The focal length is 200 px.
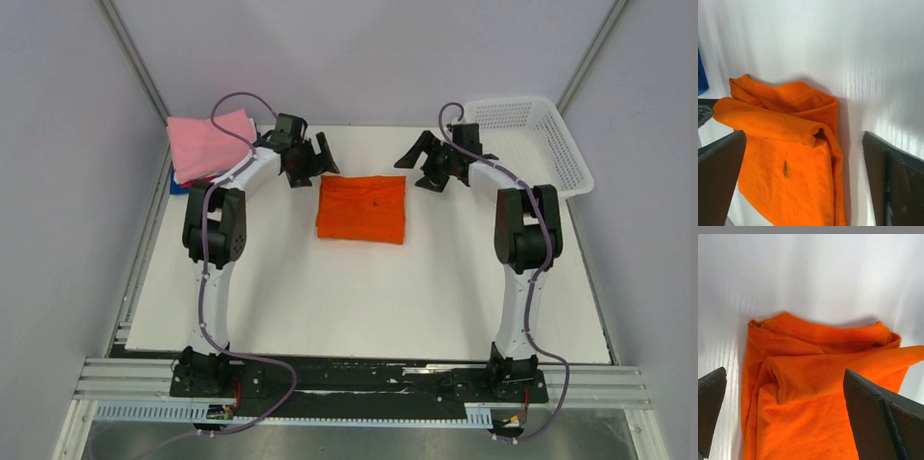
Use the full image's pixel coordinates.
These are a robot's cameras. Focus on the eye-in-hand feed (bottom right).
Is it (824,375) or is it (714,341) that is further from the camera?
(824,375)

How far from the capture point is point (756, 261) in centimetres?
16.0

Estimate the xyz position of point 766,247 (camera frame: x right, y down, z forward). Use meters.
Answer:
(-0.037, -0.080, 0.161)

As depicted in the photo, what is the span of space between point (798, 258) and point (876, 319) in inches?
5.52

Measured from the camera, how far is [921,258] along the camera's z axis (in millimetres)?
294

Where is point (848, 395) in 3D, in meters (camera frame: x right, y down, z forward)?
(0.024, 0.033, 0.140)

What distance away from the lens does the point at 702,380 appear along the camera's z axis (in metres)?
0.106

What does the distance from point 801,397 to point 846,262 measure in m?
0.145

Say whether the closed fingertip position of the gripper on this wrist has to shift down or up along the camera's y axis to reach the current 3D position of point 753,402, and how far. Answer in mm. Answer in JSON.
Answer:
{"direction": "down", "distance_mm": 33}

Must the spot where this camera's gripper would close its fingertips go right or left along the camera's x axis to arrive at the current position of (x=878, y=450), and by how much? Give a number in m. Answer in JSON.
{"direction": "right", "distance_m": 0.051}

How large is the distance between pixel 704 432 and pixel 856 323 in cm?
20.4

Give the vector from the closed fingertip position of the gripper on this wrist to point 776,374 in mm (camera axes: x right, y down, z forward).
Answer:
(-10, 5, 27)

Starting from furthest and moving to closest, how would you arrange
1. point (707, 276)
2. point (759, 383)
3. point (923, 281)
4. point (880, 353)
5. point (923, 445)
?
1. point (923, 281)
2. point (880, 353)
3. point (759, 383)
4. point (707, 276)
5. point (923, 445)

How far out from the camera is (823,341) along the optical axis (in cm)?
22.2

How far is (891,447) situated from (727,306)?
14.3cm

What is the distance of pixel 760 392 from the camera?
17.9cm

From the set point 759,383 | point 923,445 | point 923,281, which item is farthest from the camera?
point 923,281

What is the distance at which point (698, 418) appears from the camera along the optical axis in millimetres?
93

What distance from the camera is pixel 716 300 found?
150 millimetres

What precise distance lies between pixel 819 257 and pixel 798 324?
0.066 m

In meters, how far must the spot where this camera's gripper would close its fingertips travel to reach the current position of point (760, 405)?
0.056

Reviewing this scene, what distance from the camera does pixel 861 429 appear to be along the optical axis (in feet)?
0.383

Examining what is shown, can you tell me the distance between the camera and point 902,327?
318mm

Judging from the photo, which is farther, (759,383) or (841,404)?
(841,404)

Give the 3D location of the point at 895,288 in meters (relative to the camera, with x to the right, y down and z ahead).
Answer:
(0.108, -0.076, 0.279)

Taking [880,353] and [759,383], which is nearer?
[759,383]

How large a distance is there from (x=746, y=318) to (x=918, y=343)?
0.305m
